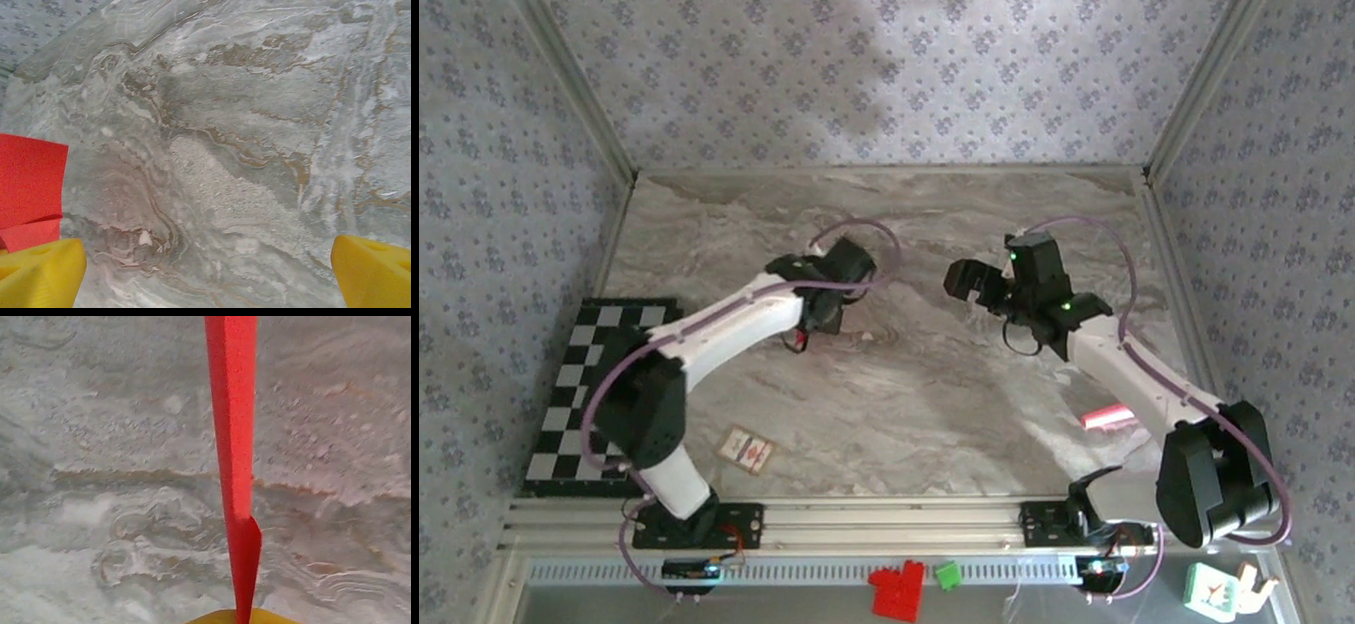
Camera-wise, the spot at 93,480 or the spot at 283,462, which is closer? I'd say the spot at 283,462.
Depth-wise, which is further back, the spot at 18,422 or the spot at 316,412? I think the spot at 18,422.
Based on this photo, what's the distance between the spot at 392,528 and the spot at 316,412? Just about 2.5 inches.
